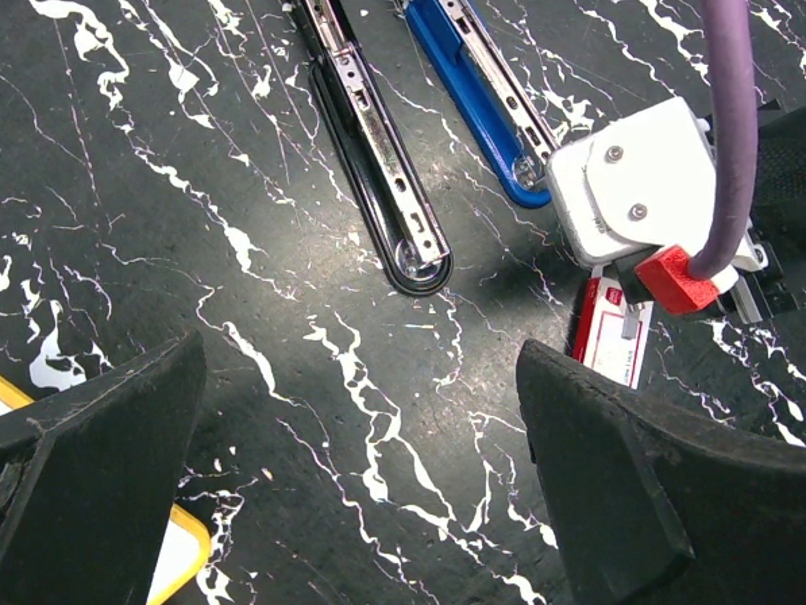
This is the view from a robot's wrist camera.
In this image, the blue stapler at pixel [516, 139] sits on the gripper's right.
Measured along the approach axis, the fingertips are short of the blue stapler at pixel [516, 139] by 18.8 cm.
